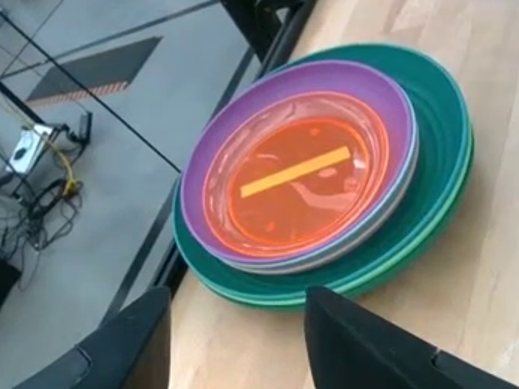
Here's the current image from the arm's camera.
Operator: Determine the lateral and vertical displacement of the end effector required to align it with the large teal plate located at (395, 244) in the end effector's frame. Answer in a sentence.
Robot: You'd move 12.1 centimetres right and 6.1 centimetres down.
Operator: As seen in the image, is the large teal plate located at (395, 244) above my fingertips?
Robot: Yes.
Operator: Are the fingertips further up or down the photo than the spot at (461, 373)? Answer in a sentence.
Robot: The fingertips are further up in the photo.
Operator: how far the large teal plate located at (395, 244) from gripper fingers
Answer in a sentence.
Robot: I'd put it at 24.1 centimetres.
